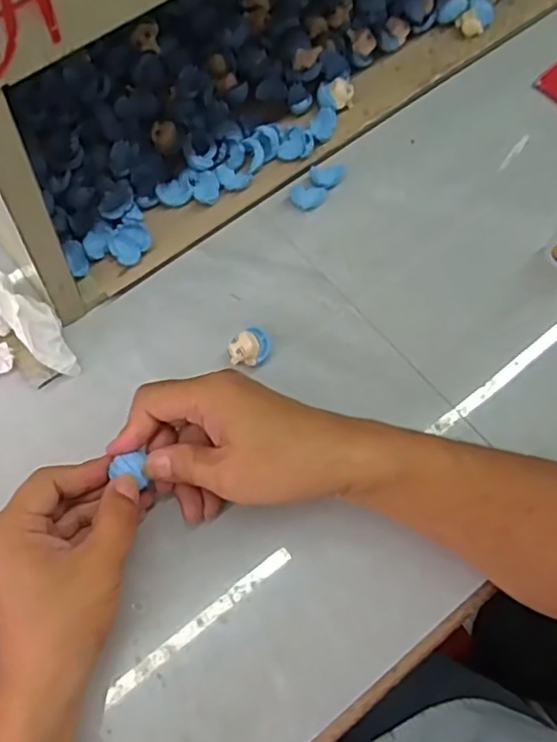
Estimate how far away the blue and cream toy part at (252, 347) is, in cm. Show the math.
Opposite edges: (227, 347), (271, 347)
True size ≈ 3.1 cm
Size in the image = 271 − 227 = 44 px
Focal length ≈ 660 px
Distance from the camera = focal length × true size ÷ size in the image = 660 × 3.1 ÷ 44 = 46.5 cm
